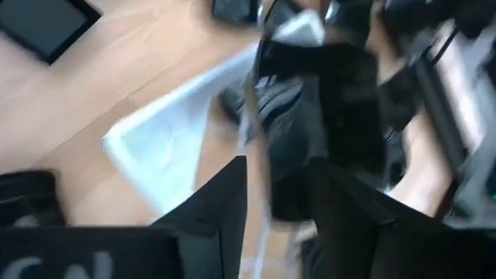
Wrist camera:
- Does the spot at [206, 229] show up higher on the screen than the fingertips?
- no
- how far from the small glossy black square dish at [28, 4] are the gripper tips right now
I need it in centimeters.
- ~23.5 centimeters
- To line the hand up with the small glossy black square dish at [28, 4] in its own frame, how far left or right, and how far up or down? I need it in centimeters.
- left by 18.0 centimeters, up by 6.8 centimeters
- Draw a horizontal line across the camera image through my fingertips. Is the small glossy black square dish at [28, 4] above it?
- yes
